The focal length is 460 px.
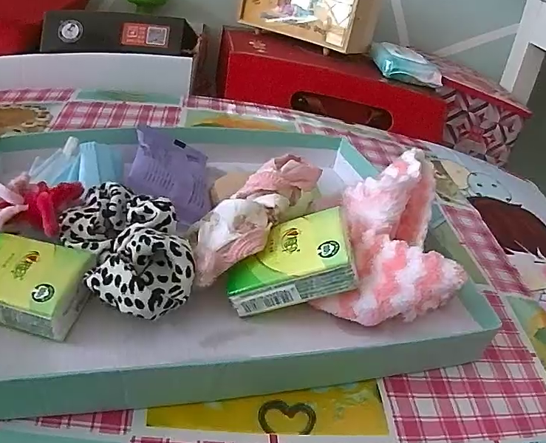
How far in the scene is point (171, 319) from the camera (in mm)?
221

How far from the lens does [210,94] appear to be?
725 mm

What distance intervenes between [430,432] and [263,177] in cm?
15.6

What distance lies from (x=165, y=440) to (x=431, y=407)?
0.137 meters

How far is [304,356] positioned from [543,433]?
16.0 cm

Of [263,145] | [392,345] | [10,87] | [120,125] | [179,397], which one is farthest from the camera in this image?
[10,87]

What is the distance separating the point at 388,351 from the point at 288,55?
0.523 metres

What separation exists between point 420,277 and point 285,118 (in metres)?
0.334

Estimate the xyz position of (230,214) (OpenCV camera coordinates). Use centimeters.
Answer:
(-2.1, -0.4, 22.8)

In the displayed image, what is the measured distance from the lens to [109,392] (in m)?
0.163

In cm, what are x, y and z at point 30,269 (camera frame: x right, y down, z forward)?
(-11.7, 1.9, 19.7)

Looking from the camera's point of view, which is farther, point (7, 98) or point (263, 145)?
point (7, 98)

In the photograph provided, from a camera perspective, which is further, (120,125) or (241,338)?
(120,125)

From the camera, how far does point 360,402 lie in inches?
8.12

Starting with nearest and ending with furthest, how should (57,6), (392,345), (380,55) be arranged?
(392,345) < (57,6) < (380,55)

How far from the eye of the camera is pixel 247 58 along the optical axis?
0.593 metres

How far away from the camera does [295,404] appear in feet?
0.646

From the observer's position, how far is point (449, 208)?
0.419m

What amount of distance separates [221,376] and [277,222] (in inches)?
3.84

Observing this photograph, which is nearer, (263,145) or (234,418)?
(234,418)

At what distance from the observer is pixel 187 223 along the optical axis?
0.281 m

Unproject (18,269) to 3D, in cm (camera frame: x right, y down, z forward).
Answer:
(-12.2, 1.9, 19.4)

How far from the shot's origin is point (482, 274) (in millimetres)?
332
